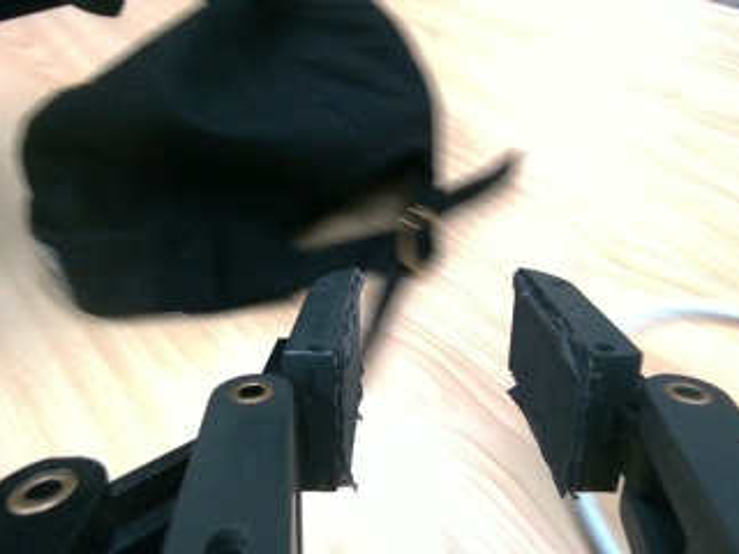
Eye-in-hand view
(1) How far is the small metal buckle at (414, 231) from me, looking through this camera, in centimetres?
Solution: about 23 centimetres
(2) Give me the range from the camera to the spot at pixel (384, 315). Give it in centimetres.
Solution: about 21 centimetres
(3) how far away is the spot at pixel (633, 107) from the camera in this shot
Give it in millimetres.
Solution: about 310 millimetres
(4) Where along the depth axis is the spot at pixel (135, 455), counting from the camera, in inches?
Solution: about 7 inches
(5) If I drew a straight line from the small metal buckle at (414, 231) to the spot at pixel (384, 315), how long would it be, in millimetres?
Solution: about 45 millimetres
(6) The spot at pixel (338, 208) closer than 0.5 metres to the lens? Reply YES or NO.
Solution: YES
